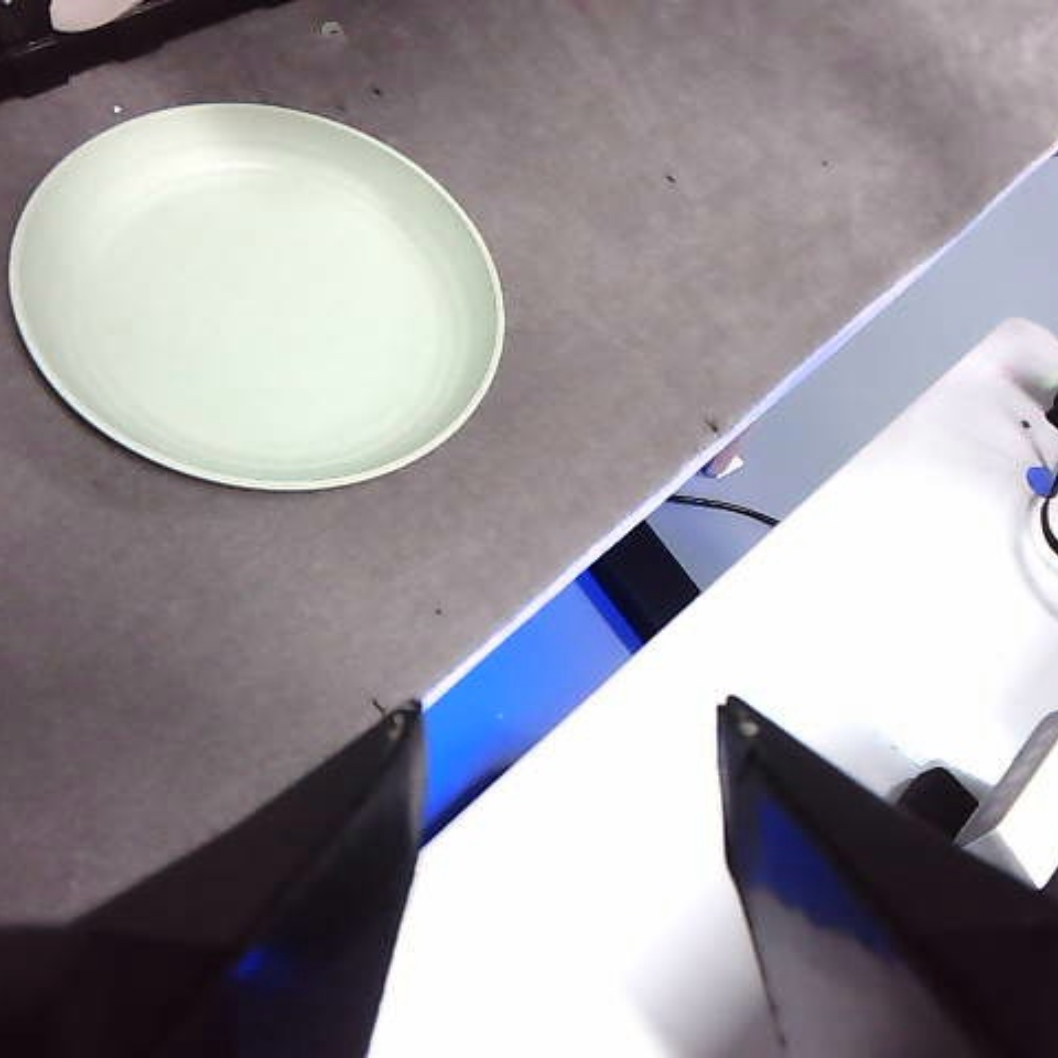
the green plate near column 258, row 294 width estimate	7.9 inches
point-to-point distance the bench near column 732, row 199–the green plate near column 258, row 294	10.9 inches
